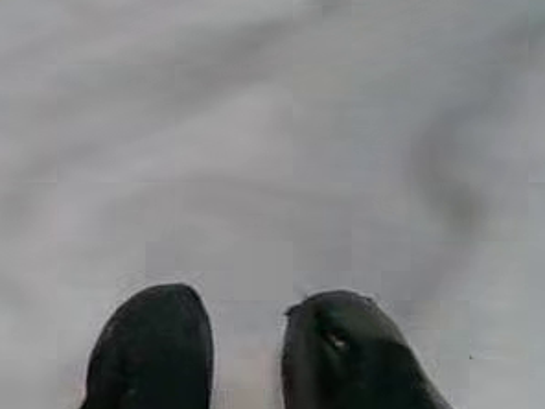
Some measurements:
Taking depth into account, the surface at (x=32, y=258) and the surface at (x=420, y=15) are 0.118 metres apart.
The surface at (x=120, y=140) and the surface at (x=109, y=334) sit about 0.106 metres from each other.
Out of the surface at (x=420, y=15) and the surface at (x=516, y=384), the one further from the camera is the surface at (x=420, y=15).
The range from the camera to the surface at (x=120, y=140) is 0.187 metres.
Comparing how far the surface at (x=32, y=258) and the surface at (x=109, y=334) are from the camera, the nearer is the surface at (x=109, y=334).
As the crow flies, the surface at (x=70, y=306) to the surface at (x=328, y=163) is 0.062 metres.
From the look of it, the surface at (x=70, y=306) is 0.141 metres from the camera.
The surface at (x=328, y=163) is at a depth of 0.162 metres.
